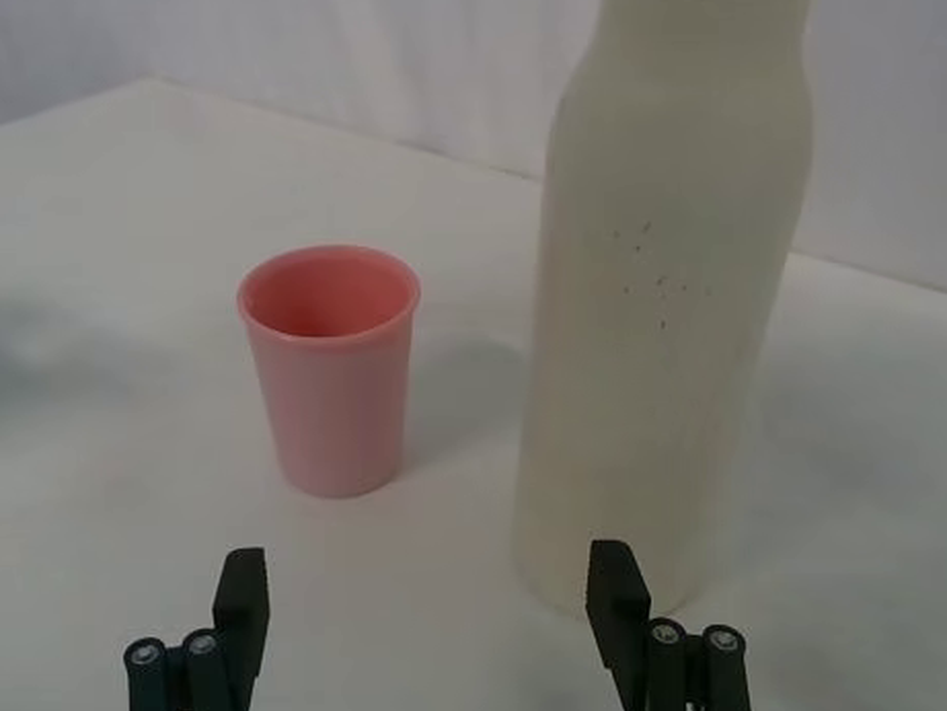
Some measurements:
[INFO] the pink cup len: 10 cm.
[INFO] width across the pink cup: 6 cm.
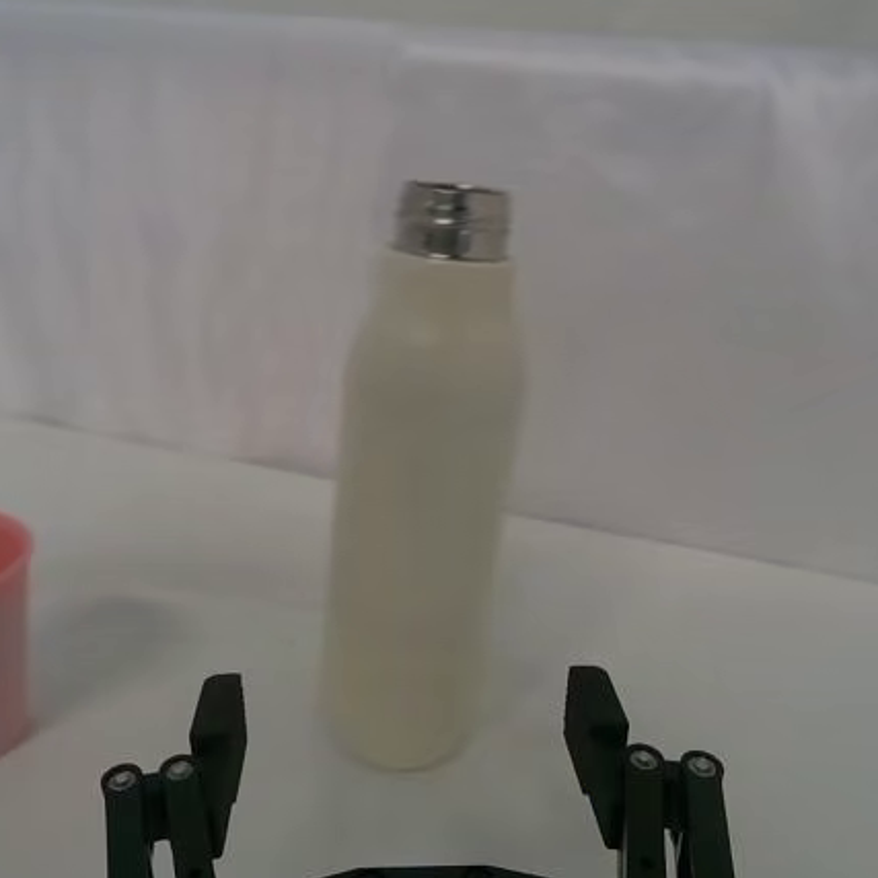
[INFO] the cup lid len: 4 cm.
